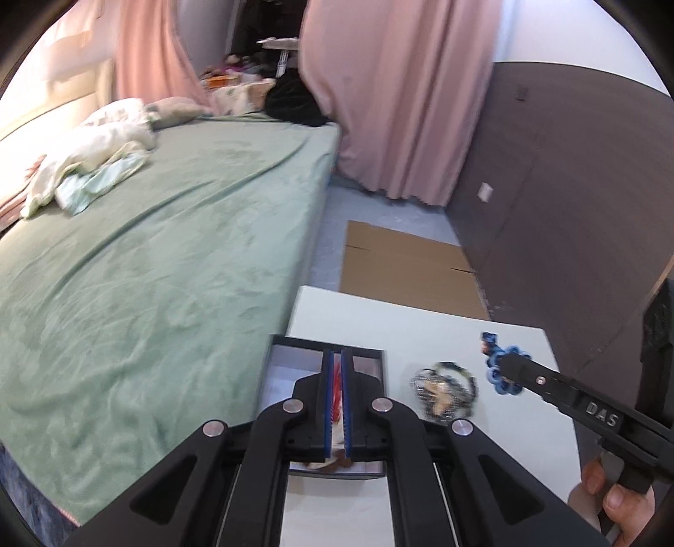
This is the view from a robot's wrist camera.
### depth of the green blanket located at (x=169, y=261)
The green blanket located at (x=169, y=261) appears at a camera distance of 346 millimeters.

### Not the pixel distance, the real one: how far is the black-rimmed jewelry box located at (x=278, y=379) from the surface at (x=365, y=247)?
Measured in 3D, the distance from the black-rimmed jewelry box located at (x=278, y=379) to the surface at (x=365, y=247) is 1078 millimeters.

### distance camera the surface at (x=483, y=381)
In camera coordinates, the surface at (x=483, y=381) has a depth of 294 millimeters.

### Can you tell if the surface at (x=544, y=377) is more than 80 millimeters away from the camera?
Yes.

### Of the surface at (x=445, y=159) and the black-rimmed jewelry box located at (x=278, y=379), which has the smaller depth?
Of the surface at (x=445, y=159) and the black-rimmed jewelry box located at (x=278, y=379), nearest the camera position is the black-rimmed jewelry box located at (x=278, y=379).

### Report the depth value at the surface at (x=365, y=247).
Looking through the camera, the surface at (x=365, y=247) is about 1245 millimeters away.

### Of the two, the surface at (x=180, y=351) and the surface at (x=258, y=98), which one is farther back?
For the surface at (x=180, y=351) versus the surface at (x=258, y=98), the deeper object is the surface at (x=258, y=98).

### What distance separates the surface at (x=483, y=381) from the green blanket located at (x=169, y=261)?
The distance of the surface at (x=483, y=381) from the green blanket located at (x=169, y=261) is about 495 millimeters.

